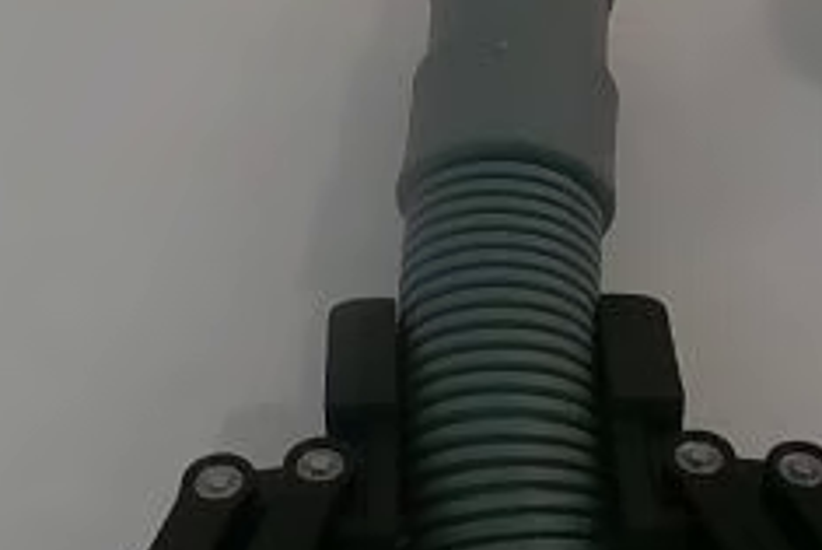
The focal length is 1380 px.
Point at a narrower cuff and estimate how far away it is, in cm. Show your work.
Pixel: (522, 57)
Endpoints: (417, 70), (606, 70)
Size in pixels = 606 - 417 = 189 px
Real size ≈ 2.2 cm
Distance from the camera = focal length × real size / size in pixels = 1380 × 2.2 / 189 = 16.1 cm
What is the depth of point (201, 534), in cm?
12.9
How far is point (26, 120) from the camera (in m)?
0.161
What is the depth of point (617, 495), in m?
0.140
